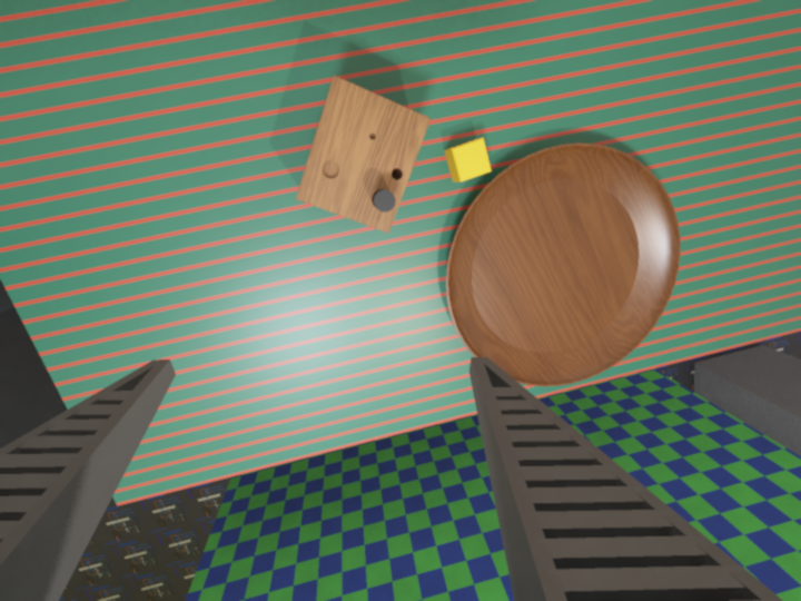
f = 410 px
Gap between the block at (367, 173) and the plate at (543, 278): 6.9 cm
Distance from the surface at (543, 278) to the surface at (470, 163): 15.4 cm
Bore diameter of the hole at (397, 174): 0.9 cm
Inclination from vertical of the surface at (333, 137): 90 deg
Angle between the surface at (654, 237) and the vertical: 62 deg
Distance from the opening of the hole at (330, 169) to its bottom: 0.4 cm
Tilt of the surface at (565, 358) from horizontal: 26 deg
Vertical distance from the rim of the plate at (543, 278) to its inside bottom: 2.0 cm
